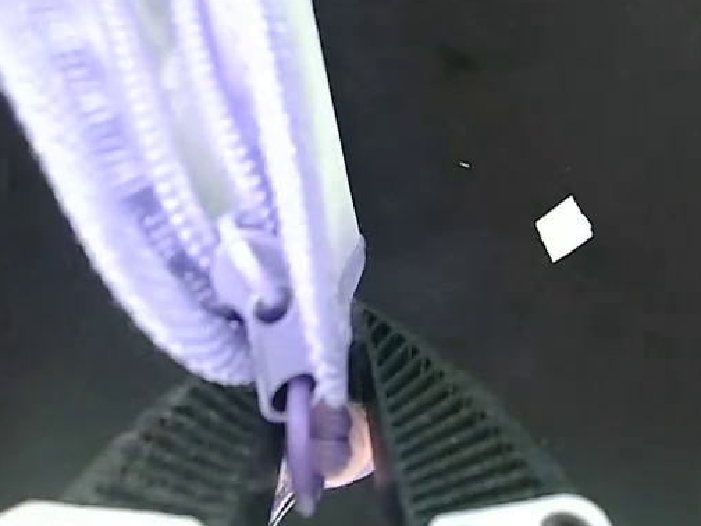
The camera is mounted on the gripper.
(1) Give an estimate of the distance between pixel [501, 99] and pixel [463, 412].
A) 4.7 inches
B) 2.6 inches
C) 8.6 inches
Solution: C) 8.6 inches
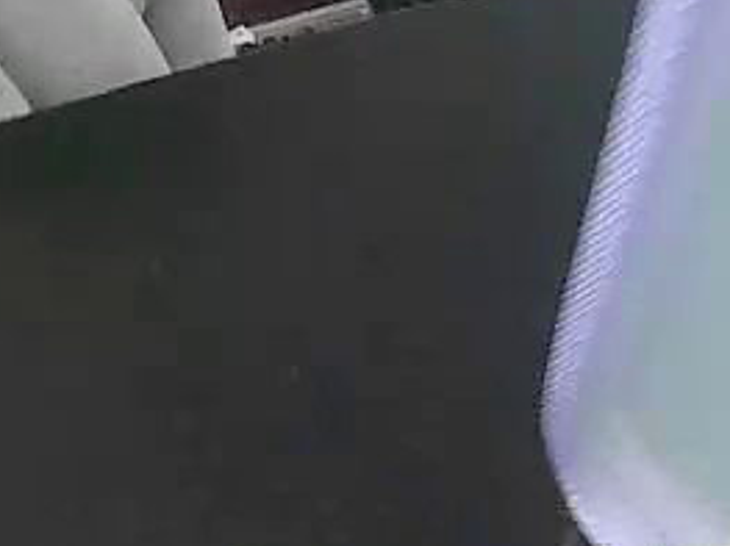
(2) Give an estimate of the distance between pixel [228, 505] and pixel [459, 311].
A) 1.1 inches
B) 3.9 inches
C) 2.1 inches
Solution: B) 3.9 inches
